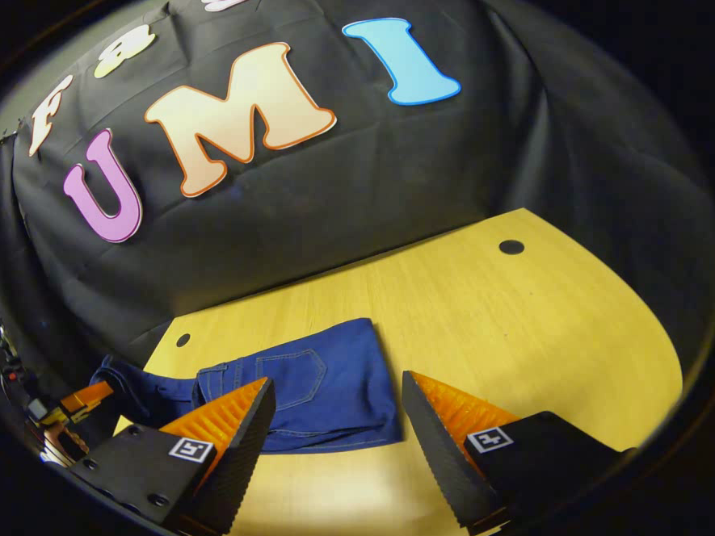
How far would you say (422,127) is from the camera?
455 mm

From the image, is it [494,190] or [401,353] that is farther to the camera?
[494,190]

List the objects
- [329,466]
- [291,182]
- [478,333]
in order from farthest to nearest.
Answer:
[291,182]
[478,333]
[329,466]

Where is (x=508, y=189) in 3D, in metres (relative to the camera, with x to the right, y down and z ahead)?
(0.404, -0.234, 0.572)

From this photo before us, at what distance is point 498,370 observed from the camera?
0.971 feet

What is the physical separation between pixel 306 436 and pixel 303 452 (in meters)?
0.039

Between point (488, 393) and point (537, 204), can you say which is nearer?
point (488, 393)

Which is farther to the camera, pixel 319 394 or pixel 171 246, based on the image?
pixel 171 246

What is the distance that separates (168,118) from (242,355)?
59.9 centimetres

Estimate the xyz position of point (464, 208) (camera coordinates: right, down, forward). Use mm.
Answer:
(269, -166, 590)

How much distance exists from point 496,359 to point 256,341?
18.40 inches

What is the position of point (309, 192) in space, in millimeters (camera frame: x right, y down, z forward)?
(-99, -179, 512)

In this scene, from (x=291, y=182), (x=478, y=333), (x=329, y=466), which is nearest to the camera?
(x=329, y=466)

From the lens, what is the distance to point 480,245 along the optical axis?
1.761ft

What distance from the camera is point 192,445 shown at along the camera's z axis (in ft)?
0.182

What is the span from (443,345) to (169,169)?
0.651 metres

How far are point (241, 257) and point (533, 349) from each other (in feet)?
2.069

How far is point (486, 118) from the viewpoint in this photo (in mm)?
448

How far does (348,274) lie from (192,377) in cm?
47.2

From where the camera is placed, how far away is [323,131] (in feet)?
1.427

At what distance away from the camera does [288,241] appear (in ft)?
1.896

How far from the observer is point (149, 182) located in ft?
1.327

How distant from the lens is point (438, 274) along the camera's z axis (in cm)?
50.9
